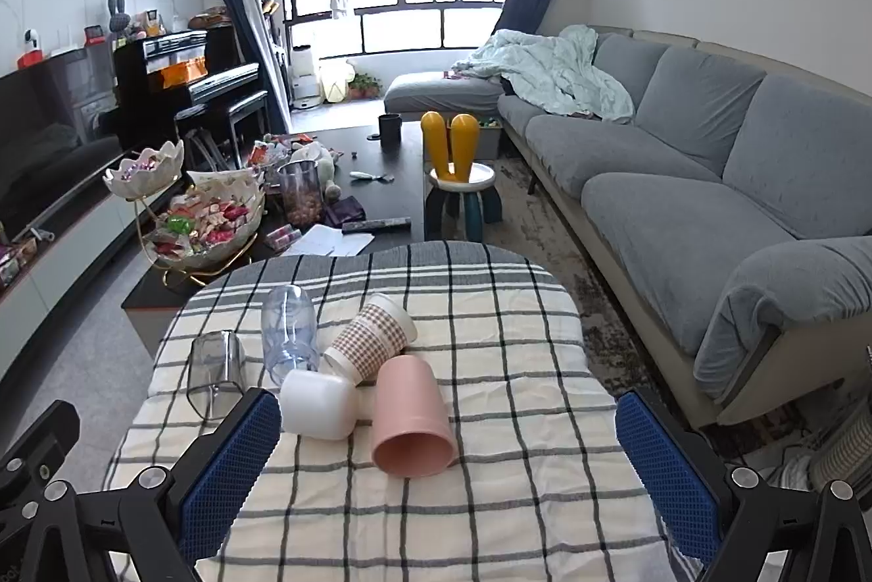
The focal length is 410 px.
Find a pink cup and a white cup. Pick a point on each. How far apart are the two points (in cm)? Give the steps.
Pink cup: pixel (413, 425), depth ≈ 30.9 cm
White cup: pixel (319, 405), depth ≈ 34.2 cm
Offset in the image plane ≈ 8.9 cm
Depth offset = 34.2 - 30.9 = 3.3 cm
Distance = √(offset in the image plane² + depth offset²) = √(8.9² + 3.3²) = 9.5 cm
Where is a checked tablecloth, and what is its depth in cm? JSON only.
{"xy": [442, 534], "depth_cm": 29.0}
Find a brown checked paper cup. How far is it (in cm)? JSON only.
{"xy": [373, 340], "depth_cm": 41.7}
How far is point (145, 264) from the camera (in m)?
1.553
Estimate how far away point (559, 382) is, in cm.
42.3
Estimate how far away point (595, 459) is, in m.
0.341
